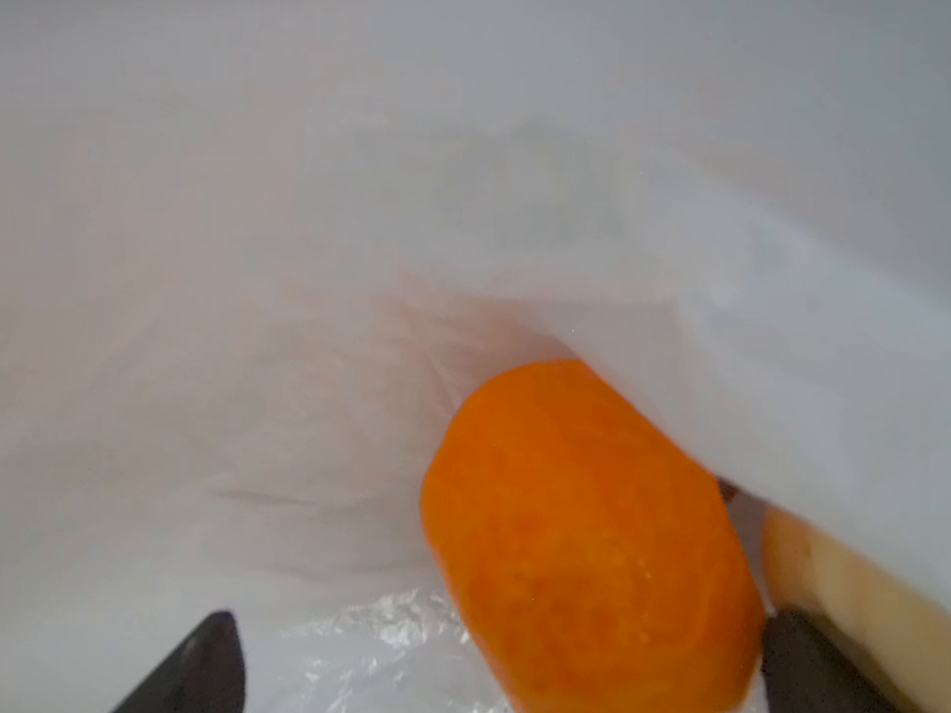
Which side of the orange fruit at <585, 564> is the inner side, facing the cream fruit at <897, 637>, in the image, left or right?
Right
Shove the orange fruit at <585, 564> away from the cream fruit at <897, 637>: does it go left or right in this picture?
Left
